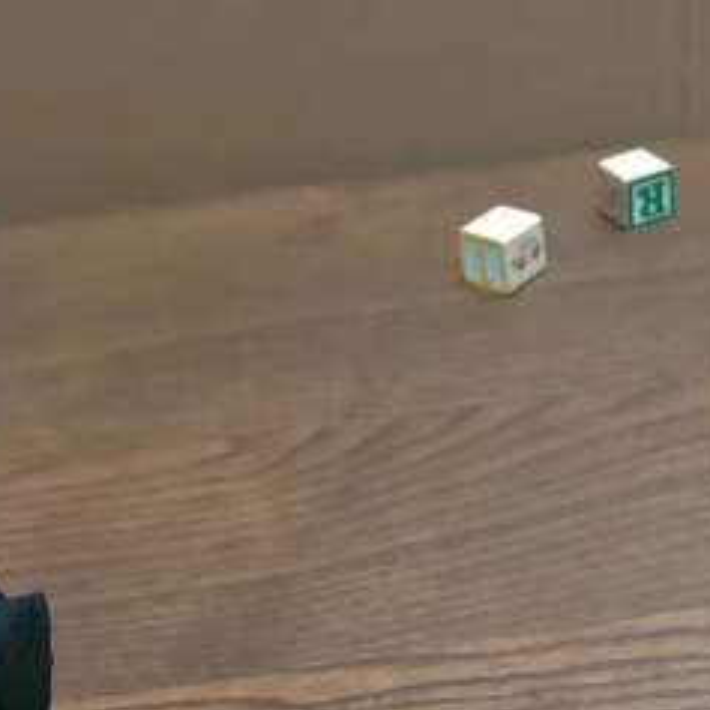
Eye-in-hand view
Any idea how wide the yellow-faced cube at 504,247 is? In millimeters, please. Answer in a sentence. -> Measured across, the yellow-faced cube at 504,247 comes to 39mm.
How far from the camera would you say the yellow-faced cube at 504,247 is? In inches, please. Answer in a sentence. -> Looking through the camera, the yellow-faced cube at 504,247 is about 18.2in away.
